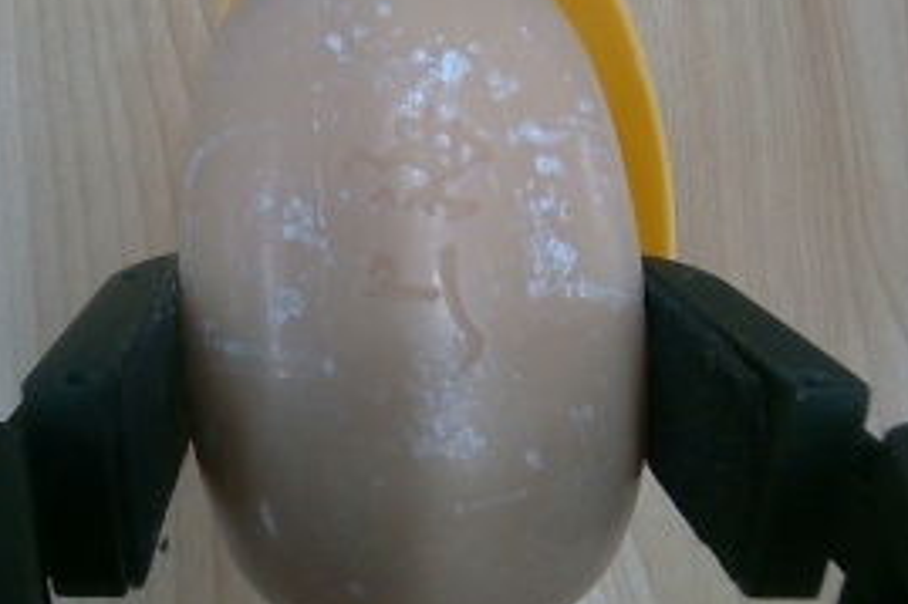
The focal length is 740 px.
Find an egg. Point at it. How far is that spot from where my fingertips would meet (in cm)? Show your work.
Where the fingertips would meet: pixel (407, 325), depth: about 11.2 cm
Egg: pixel (413, 281), depth: about 7.5 cm
Forward = object depth - fingertip depth = 7.5 - 11.2 = -3.7 cm
Right of the fingertips: about -0.2 cm
Down from the fingertips: about -0.7 cm
Straight-line distance = sqrt(forward^2 + right^2 + down^2) = sqrt((-3.7)^2 + (-0.2)^2 + (-0.7)^2) = 3.8 cm
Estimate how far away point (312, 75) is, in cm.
8.1
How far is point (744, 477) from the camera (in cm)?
7.2
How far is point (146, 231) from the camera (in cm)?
16.5
